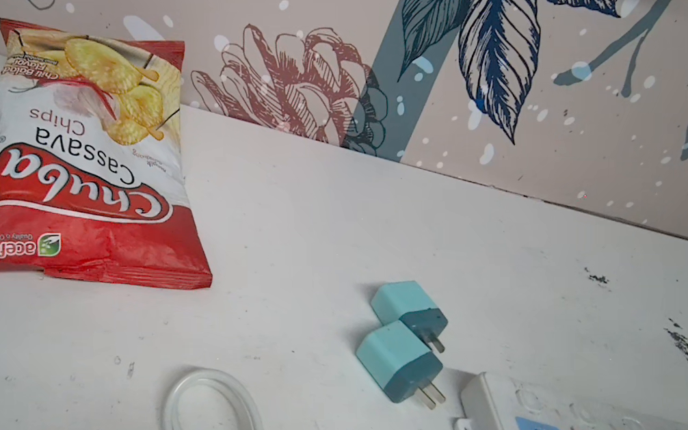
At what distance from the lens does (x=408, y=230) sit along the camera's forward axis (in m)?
0.530

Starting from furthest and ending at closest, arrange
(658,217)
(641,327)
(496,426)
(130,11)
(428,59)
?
1. (658,217)
2. (428,59)
3. (641,327)
4. (130,11)
5. (496,426)

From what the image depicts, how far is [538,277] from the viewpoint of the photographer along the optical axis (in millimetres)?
558

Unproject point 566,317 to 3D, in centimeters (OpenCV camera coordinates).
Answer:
(20.8, 9.7, 52.1)

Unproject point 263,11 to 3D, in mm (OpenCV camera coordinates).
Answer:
(-99, -224, 557)

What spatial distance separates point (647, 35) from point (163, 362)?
2.185 feet

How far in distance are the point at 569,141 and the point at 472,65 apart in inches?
7.23

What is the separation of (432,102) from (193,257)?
0.430 meters

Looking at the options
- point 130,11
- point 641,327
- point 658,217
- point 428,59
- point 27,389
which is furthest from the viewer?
point 658,217

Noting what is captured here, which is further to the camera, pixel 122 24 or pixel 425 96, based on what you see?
pixel 425 96

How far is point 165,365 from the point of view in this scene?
10.98 inches

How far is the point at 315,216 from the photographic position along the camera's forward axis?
0.481 metres

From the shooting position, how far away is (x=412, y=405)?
1.139 ft

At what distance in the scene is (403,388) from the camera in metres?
0.335

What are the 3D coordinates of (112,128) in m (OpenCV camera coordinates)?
(-0.197, -0.071, 0.365)

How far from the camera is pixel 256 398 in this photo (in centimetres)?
29.2

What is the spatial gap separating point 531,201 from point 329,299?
0.412 meters

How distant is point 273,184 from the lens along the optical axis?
0.493 metres

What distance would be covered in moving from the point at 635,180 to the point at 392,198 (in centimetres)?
40.8

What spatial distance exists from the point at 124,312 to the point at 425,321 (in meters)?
0.229

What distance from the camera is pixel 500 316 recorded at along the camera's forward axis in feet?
1.568

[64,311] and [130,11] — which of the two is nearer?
[64,311]
